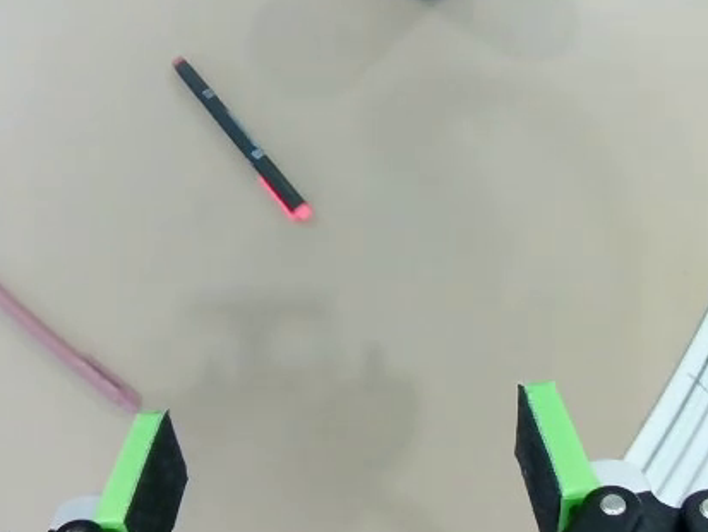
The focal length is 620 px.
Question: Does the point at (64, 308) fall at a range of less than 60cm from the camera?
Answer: Yes

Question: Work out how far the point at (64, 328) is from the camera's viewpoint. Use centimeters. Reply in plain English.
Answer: 36.5cm, roughly.

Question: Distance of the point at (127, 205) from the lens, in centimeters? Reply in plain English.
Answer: It's roughly 37.8cm from the lens.

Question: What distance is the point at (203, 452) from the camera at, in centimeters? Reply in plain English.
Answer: Its depth is about 36.5cm.

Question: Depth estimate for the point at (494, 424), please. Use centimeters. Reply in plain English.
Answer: It's about 38.6cm away.

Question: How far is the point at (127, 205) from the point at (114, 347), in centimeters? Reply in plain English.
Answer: Estimated: 9.1cm.

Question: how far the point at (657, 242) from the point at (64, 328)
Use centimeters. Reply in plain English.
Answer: Somewhere around 40.9cm.

